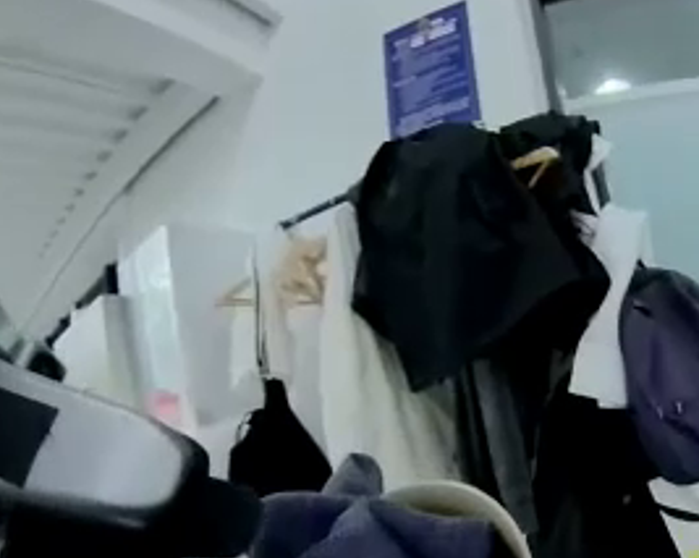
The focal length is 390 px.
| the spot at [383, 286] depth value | 0.766 m |
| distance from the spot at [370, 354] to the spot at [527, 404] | 0.335 m |
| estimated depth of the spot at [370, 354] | 0.823 m |
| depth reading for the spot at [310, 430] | 1.234 m |
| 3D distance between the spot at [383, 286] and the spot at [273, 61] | 1.392 m |
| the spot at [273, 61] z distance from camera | 1.740 m |
